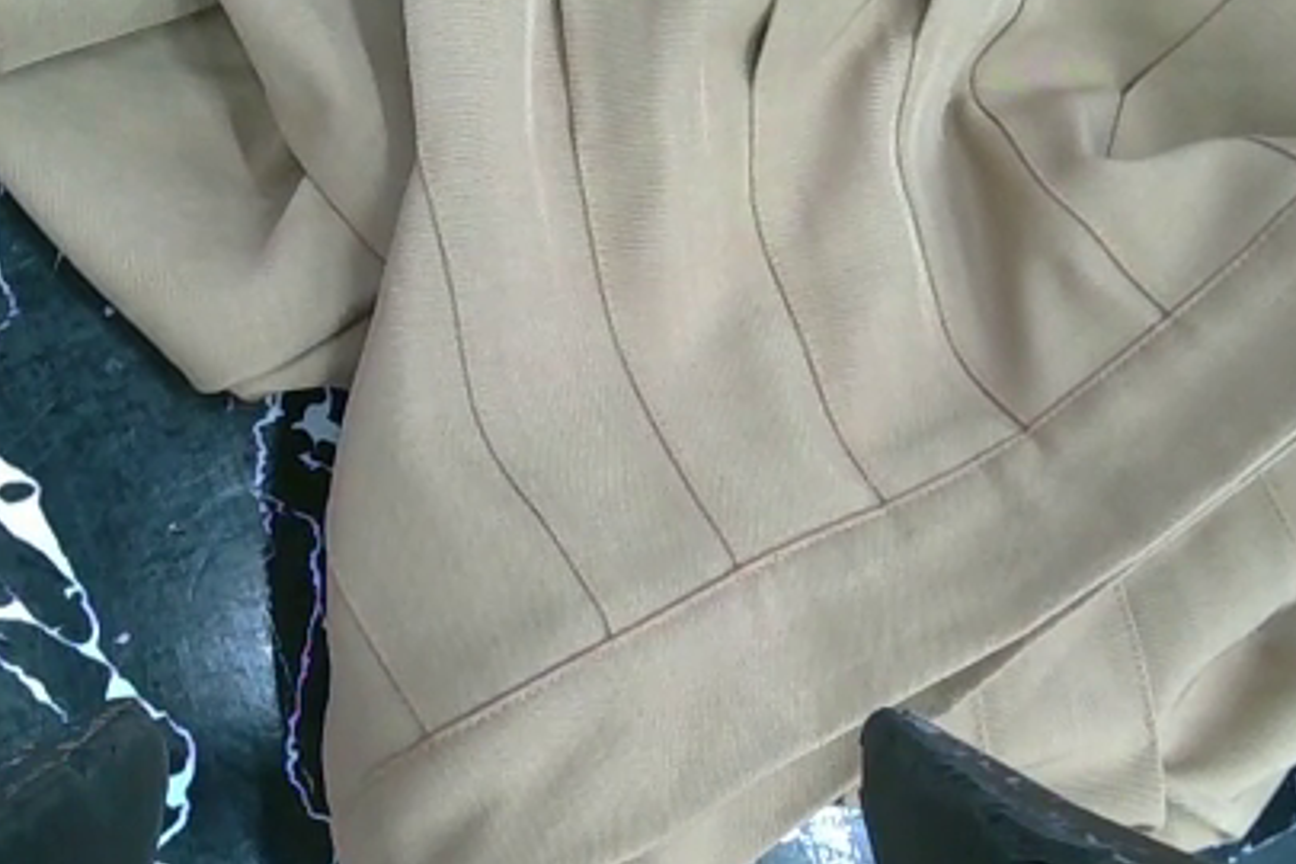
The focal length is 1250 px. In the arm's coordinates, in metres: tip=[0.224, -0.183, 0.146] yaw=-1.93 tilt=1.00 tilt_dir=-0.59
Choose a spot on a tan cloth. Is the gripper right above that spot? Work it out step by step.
Tan cloth: pixel (910, 235)
Where the gripper would land: (347, 719)
Gap right in the image ≈ 0.123 m
Gap up in the image ≈ 0.111 m
Image right, in the arm's axes = (cos(yaw), sin(yaw)) = (cos(-1.93), sin(-1.93)) = (-0.352, -0.936)
Image up, in the arm's axes = (-sin(yaw), cos(yaw)) = (0.936, -0.352)
Move = gap right · image right + gap up · image up = 0.123 · (-0.352, -0.936) + 0.111 · (0.936, -0.352) = (0.061, -0.154) m
New position = tip + move = (0.224, -0.183) + (0.061, -0.154) = (0.285, -0.337) m
Distance to move = √(0.061² + (-0.154)²) = 0.166 m
Lined up (within 0.02 m)? 0.166 ≥ 0.02, so no
